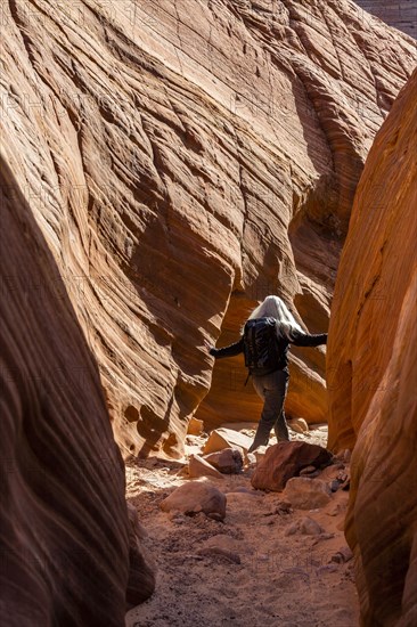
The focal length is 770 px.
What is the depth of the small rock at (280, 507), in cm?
551.2
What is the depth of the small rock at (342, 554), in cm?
450.8
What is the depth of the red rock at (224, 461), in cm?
667.2
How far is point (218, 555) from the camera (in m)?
4.539
